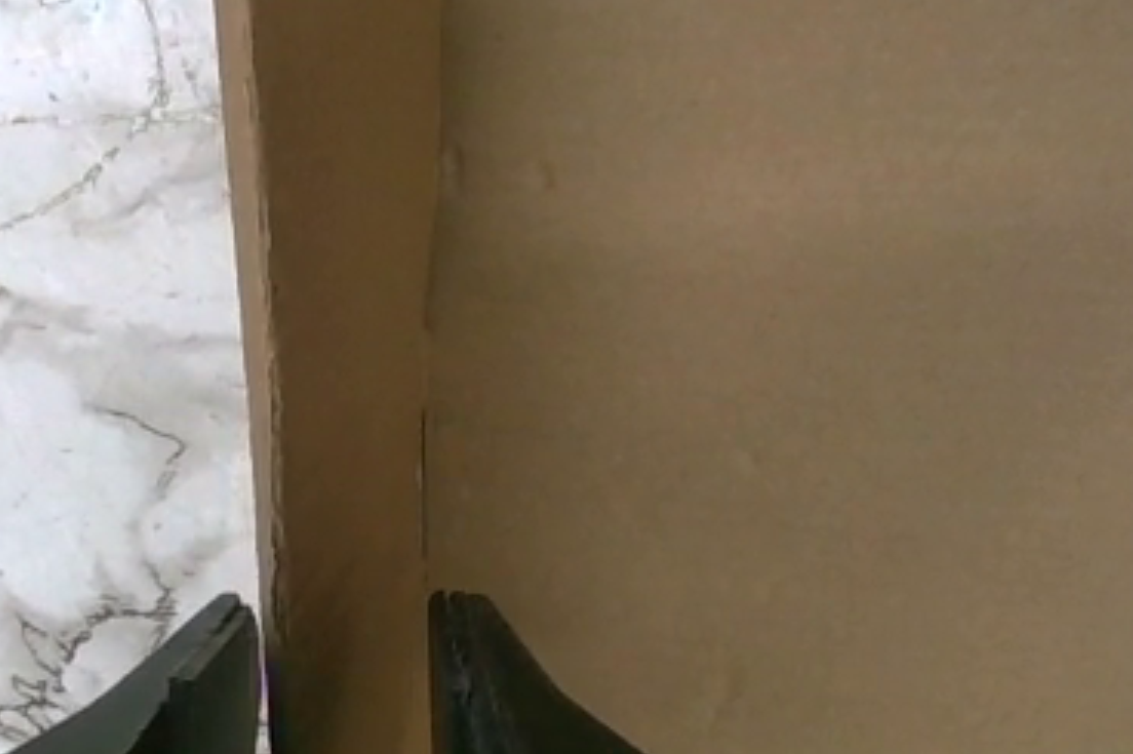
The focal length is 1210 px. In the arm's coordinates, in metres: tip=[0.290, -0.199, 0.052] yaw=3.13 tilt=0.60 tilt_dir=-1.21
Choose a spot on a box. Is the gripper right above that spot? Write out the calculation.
Box: pixel (805, 143)
Where the gripper would land: (343, 618)
Gap right in the image ≈ 0.051 m
Gap up in the image ≈ 0.056 m
Image right, in the arm's axes = (cos(yaw), sin(yaw)) = (cos(3.13), sin(3.13)) = (-1.000, 0.012)
Image up, in the arm's axes = (-sin(yaw), cos(yaw)) = (-0.012, -1.000)
Move = gap right × image right + gap up × image up = 0.051 × (-1.000, 0.012) + 0.056 × (-0.012, -1.000) = (-0.052, -0.055) m
New position = tip + move = (0.290, -0.199) + (-0.052, -0.055) = (0.238, -0.254) m
Length of the move = √((-0.052)² + (-0.055)²) = 0.076 m
Lined up (within 0.02 m)? 0.076 ≥ 0.02, so no
